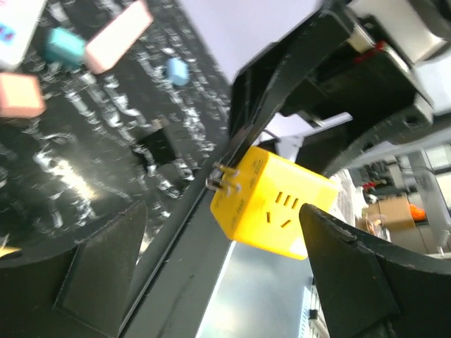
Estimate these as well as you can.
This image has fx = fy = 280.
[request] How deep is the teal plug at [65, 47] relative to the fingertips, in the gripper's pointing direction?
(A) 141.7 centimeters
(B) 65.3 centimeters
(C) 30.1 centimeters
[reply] C
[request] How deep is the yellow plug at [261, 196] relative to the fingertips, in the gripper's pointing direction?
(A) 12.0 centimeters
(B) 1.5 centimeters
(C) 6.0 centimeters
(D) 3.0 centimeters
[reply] B
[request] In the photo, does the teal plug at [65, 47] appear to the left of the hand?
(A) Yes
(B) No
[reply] A
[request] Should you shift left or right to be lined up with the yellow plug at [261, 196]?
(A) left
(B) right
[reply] B
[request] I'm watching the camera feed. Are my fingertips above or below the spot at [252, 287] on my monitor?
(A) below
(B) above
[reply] B
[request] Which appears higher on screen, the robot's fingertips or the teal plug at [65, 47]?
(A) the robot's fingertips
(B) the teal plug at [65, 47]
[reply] B
